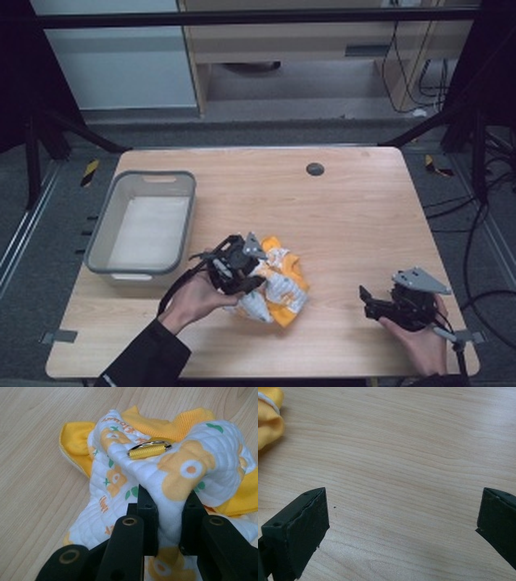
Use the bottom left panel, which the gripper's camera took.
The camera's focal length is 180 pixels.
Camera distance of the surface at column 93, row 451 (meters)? 0.170
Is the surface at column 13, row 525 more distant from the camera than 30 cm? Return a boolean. false
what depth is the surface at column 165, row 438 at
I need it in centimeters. 13.6
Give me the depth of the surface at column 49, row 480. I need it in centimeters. 20.8
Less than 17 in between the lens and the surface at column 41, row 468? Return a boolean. true
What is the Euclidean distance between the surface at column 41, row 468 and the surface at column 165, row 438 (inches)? 6.0
